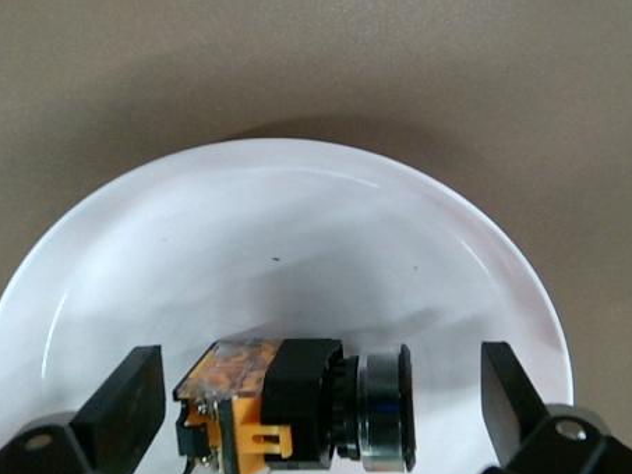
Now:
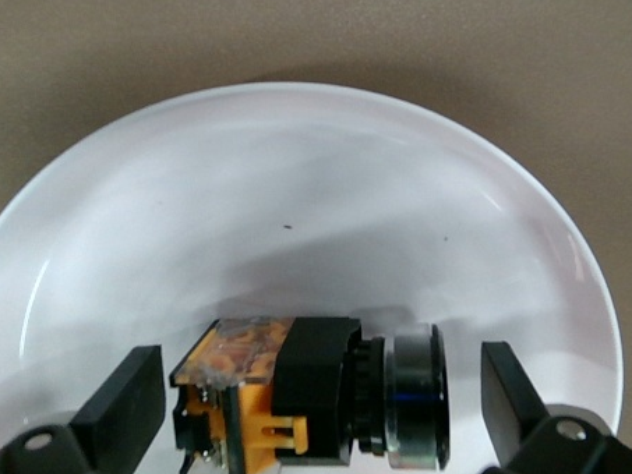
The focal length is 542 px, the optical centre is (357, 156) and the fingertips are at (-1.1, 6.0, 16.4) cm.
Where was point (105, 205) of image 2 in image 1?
[116, 242]
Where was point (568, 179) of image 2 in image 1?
[522, 213]
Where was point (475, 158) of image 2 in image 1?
[438, 199]
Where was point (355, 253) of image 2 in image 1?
[336, 281]
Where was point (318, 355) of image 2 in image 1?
[302, 372]
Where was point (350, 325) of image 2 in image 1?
[332, 345]
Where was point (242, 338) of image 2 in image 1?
[236, 358]
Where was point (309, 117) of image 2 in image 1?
[292, 165]
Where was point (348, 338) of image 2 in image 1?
[329, 356]
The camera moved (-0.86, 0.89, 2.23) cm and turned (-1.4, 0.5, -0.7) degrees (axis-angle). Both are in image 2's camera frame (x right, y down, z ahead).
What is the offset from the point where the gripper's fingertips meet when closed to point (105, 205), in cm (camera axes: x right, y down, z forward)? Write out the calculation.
In image 1: (116, 242)
Lens distortion: small
Without the rotation = (116, 242) rotated by (1.4, -0.5, 0.7) degrees = (110, 226)
Parallax in y = 226 − 205 = 21 px
Pixels from centre = 226 − 156 = 70 px
Depth = (focal length × move down − pixels from centre × move ahead) ÷ parallax = (542 × 0.89 − 70 × 2.23) ÷ 21 = (482.38 − 156.1) ÷ 21 = 326.28 ÷ 21 = 15.5 cm
Right of the camera = (x − centre x) × depth ÷ focal length = (105 − 357) × 15.5 ÷ 542 = -7.2 cm
Down from the camera = (y − centre y) × depth ÷ focal length = (205 − 156) × 15.5 ÷ 542 = 1.4 cm
Offset = (right, down, depth) − fingertips = (-7.2, 1.4, 15.5) − (-1.1, 6.0, 16.4) = (-6.1, -4.6, -0.9) cm
Would closing now pinch that exact spot? no
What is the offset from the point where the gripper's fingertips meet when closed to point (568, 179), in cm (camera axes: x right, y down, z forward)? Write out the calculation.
In image 1: (522, 213)
Lens distortion: small
Without the rotation = (522, 213) rotated by (1.4, -0.5, 0.7) degrees = (516, 201)
Parallax in x = 516 − 568 = -52 px
Pixels from centre = 516 − 357 = 159 px
Depth = (focal length × move right − pixels from centre × move ahead) ÷ parallax = (542 × (-0.86) − 159 × 2.23) ÷ (-52) = (-466.12 − 354.57) ÷ (-52) = -820.69 ÷ (-52) = 15.8 cm
Right of the camera = (x − centre x) × depth ÷ focal length = (568 − 357) × 15.8 ÷ 542 = 6.2 cm
Down from the camera = (y − centre y) × depth ÷ focal length = (179 − 156) × 15.8 ÷ 542 = 0.7 cm
Offset = (right, down, depth) − fingertips = (6.2, 0.7, 15.8) − (-1.1, 6.0, 16.4) = (7.3, -5.3, -0.6) cm
Would closing now pinch that exact spot? no
